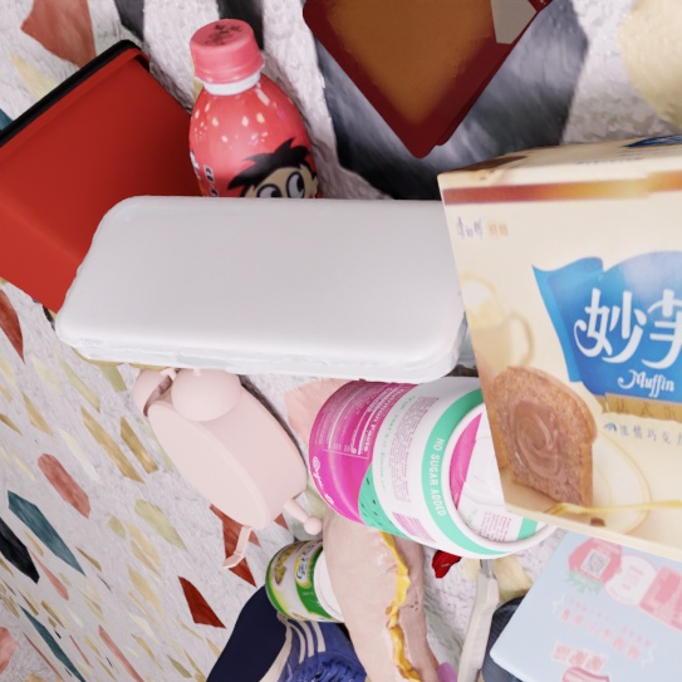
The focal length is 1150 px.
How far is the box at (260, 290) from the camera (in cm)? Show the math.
Edge pixels: (69, 287), (464, 308)
True span ≈ 19.0 cm
Span in pixels = √((464 - 69)² + (308 - 287)²) = 396 px
Distance = focal length × true span / span in pixels = 1150 × 19.0 / 396 = 55.2 cm
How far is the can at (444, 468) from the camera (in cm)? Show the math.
Edge pixels: (314, 419), (552, 532)
True span ≈ 13.9 cm
Span in pixels = √((552 - 314)² + (532 - 419)²) = 263 px
Distance = focal length × true span / span in pixels = 1150 × 13.9 / 263 = 60.8 cm
